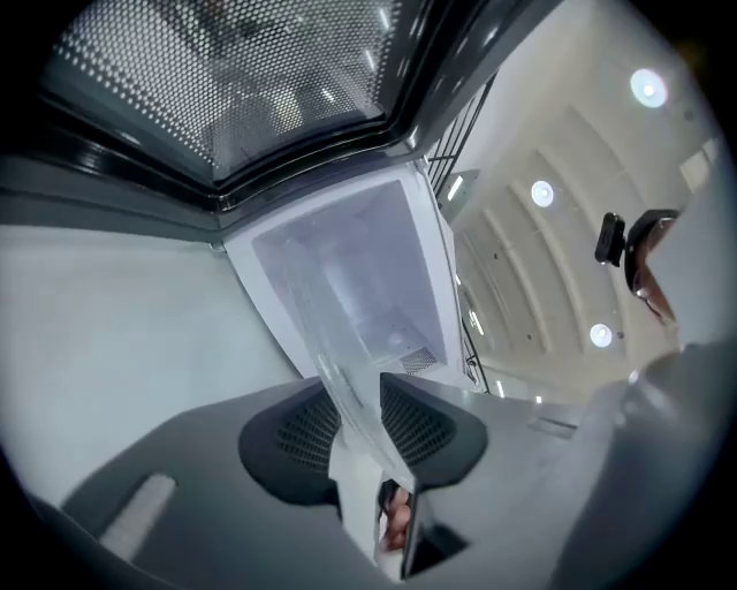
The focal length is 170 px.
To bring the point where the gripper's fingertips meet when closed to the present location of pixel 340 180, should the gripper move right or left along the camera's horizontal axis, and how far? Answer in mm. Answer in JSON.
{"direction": "left", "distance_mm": 30}

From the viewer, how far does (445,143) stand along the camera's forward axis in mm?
1950

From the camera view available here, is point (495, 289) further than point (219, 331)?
Yes

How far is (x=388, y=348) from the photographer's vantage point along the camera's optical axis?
34.6cm

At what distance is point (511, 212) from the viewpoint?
3031 mm

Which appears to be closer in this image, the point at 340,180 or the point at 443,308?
the point at 340,180

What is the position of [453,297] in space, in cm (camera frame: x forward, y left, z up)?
(21.5, -11.7, -0.6)

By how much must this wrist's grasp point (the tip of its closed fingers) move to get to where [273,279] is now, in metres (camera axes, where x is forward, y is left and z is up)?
(0.082, 0.114, 0.070)

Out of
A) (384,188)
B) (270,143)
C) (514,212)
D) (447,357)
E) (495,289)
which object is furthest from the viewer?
(495,289)

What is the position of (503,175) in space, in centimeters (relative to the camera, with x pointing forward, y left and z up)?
(281.6, -311.0, 262.7)

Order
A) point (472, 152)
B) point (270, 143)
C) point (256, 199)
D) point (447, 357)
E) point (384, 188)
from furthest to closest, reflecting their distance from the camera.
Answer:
point (472, 152)
point (447, 357)
point (384, 188)
point (256, 199)
point (270, 143)

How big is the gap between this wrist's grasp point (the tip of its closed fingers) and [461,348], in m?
0.203

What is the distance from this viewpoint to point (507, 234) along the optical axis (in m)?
3.341

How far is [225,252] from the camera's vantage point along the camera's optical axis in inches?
6.25

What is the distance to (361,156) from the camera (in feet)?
0.383

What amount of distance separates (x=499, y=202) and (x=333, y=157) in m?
4.881

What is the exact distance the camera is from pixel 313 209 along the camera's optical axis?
0.541 ft

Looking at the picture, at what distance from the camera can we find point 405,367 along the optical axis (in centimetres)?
29.0

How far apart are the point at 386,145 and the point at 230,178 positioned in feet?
0.390

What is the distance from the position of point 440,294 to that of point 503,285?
16.643 feet

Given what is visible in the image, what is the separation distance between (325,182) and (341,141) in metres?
0.041

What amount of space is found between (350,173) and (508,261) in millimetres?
4961

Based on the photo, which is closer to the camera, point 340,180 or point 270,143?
point 270,143

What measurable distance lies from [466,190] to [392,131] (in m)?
4.445

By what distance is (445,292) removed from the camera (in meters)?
0.210

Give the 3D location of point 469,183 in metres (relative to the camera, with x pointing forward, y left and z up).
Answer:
(3.075, -2.278, 2.381)

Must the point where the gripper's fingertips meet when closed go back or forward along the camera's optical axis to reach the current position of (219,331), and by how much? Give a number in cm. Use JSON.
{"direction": "forward", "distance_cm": 3.8}
